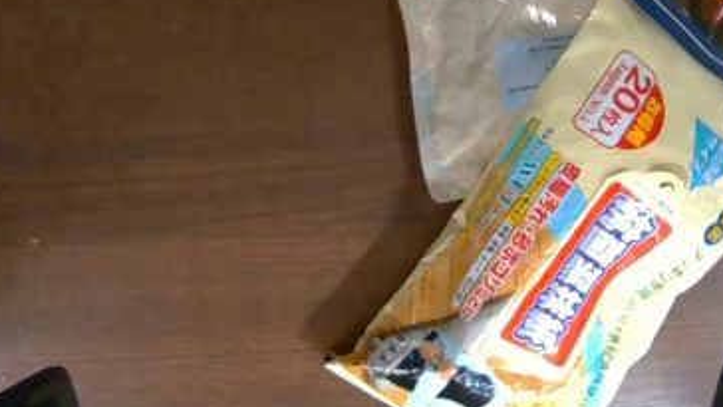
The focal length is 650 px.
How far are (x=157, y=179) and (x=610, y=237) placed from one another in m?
0.20

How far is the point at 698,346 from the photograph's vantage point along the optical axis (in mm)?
340

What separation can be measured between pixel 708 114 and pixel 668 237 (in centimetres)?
5.7

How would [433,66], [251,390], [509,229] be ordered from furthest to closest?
[251,390]
[433,66]
[509,229]

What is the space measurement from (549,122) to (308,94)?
11.1 cm

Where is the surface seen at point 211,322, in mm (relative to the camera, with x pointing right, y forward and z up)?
(-70, 310, -55)

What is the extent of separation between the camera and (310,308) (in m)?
0.31

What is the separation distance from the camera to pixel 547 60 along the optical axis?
279 millimetres

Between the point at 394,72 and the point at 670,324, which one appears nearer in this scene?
the point at 394,72

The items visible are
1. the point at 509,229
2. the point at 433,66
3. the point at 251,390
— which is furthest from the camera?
the point at 251,390

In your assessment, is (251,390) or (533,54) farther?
(251,390)

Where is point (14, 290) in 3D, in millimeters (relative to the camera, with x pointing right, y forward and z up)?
(-154, 299, -39)

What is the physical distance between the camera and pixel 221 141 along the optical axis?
0.987ft

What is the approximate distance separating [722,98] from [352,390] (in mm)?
218

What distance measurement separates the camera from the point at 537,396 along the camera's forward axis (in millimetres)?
292

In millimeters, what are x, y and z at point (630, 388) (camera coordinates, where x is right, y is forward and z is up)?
(143, 338, -98)

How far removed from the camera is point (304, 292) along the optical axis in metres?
0.31

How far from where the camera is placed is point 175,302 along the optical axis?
12.09 inches

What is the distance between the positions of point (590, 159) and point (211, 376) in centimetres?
20.0

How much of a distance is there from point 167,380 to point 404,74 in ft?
0.60

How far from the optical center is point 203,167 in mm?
301

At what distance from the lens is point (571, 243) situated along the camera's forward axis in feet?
0.89

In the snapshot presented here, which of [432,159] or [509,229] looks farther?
[432,159]
